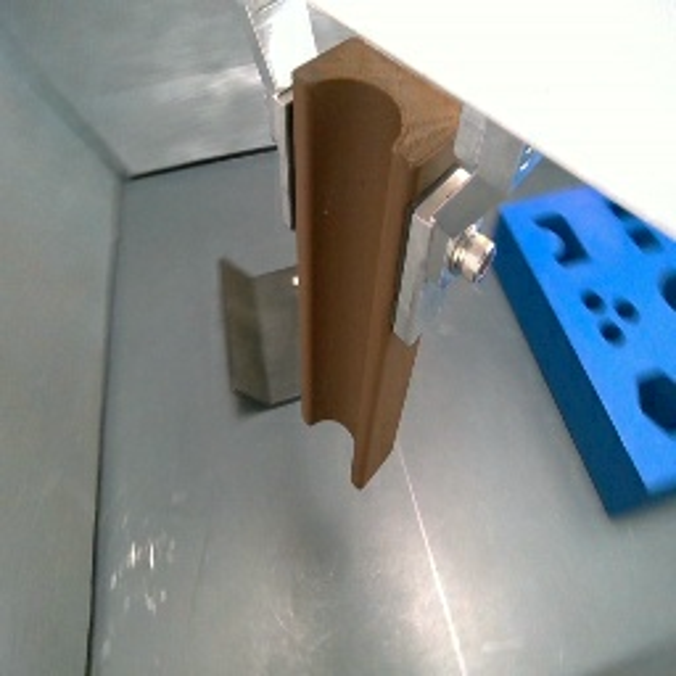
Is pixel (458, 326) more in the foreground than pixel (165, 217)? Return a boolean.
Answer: True
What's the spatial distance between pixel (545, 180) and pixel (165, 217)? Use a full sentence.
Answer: The Euclidean distance from pixel (545, 180) to pixel (165, 217) measures 46.5 centimetres.
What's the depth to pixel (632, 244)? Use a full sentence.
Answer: From the lens, pixel (632, 244) is about 38.5 centimetres away.
